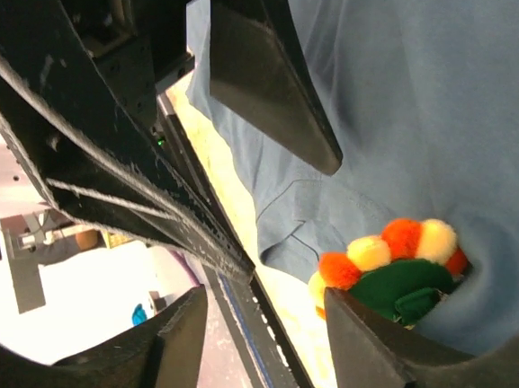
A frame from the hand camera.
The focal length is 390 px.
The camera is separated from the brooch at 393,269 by 5.4 inches.
